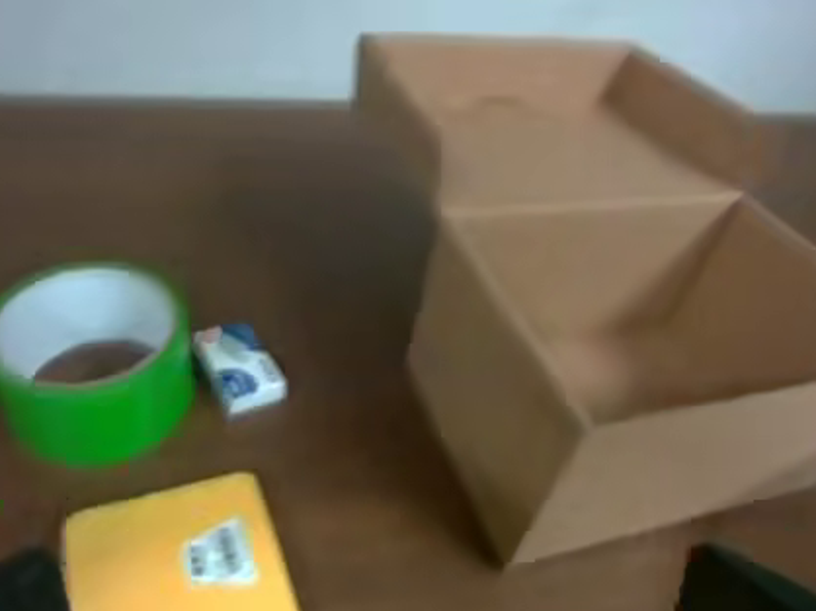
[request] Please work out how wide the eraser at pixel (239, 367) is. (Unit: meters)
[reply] approx. 0.034 meters
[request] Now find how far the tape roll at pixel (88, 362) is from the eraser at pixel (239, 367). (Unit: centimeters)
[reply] approx. 8.3 centimeters
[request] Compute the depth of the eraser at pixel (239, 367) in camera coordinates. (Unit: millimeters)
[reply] approx. 327 millimeters
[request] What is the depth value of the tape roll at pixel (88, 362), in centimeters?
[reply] approx. 33.6 centimeters
